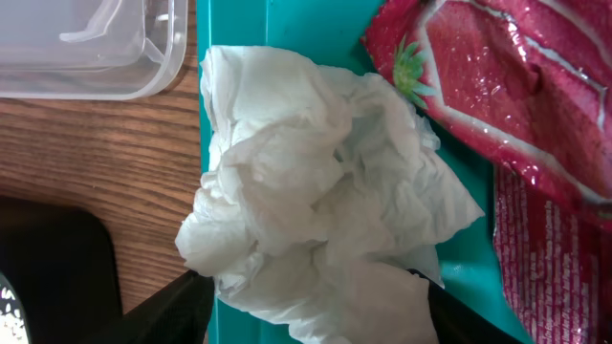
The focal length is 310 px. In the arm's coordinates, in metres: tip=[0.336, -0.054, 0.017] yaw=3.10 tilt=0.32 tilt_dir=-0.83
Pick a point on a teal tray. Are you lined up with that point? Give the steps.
Teal tray: pixel (316, 28)
Where the gripper would land: (303, 282)
Offset right in the image ≈ -0.001 m
Offset up in the image ≈ 0.076 m
Image right, in the arm's axes = (cos(yaw), sin(yaw)) = (cos(3.10), sin(3.10)) = (-0.999, 0.042)
Image up, in the arm's axes = (-sin(yaw), cos(yaw)) = (-0.042, -0.999)
Move = offset right × image right + offset up × image up = -0.001 × (-0.999, 0.042) + 0.076 × (-0.042, -0.999) = (-0.002, -0.076) m
Goal = tip + move = (0.336, -0.054) + (-0.002, -0.076) = (0.334, -0.130) m
Distance to move = √((-0.002)² + (-0.076)²) = 0.076 m
Lined up (within 0.02 m)? 0.076 ≥ 0.02, so no
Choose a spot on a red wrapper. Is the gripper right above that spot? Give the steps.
Red wrapper: pixel (498, 62)
Where the gripper would land: (303, 282)
Offset right in the image ≈ 0.045 m
Offset up in the image ≈ 0.063 m
Image right, in the arm's axes = (cos(yaw), sin(yaw)) = (cos(3.10), sin(3.10)) = (-0.999, 0.042)
Image up, in the arm's axes = (-sin(yaw), cos(yaw)) = (-0.042, -0.999)
Move = offset right × image right + offset up × image up = 0.045 × (-0.999, 0.042) + 0.063 × (-0.042, -0.999) = (-0.048, -0.061) m
Goal = tip + move = (0.336, -0.054) + (-0.048, -0.061) = (0.288, -0.115) m
Distance to move = √((-0.048)² + (-0.061)²) = 0.078 m
Lined up (within 0.02 m)? 0.078 ≥ 0.02, so no
